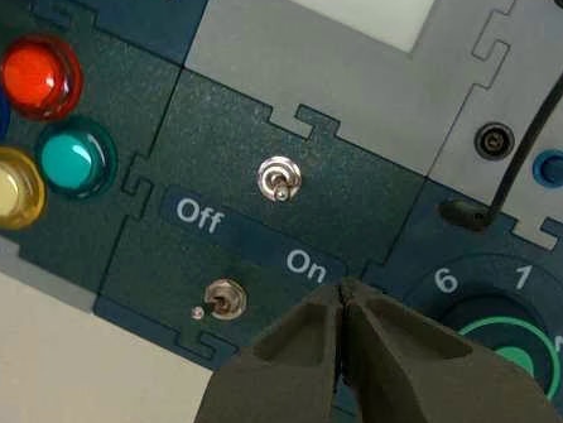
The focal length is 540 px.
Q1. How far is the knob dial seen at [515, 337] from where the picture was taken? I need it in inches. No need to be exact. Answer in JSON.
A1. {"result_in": 7}

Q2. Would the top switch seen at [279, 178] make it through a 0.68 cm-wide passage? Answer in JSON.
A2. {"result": false}

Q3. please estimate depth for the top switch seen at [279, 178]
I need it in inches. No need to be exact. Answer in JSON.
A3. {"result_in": 8}

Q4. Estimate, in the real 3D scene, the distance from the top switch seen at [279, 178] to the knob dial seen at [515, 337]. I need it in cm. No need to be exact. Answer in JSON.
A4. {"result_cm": 10}

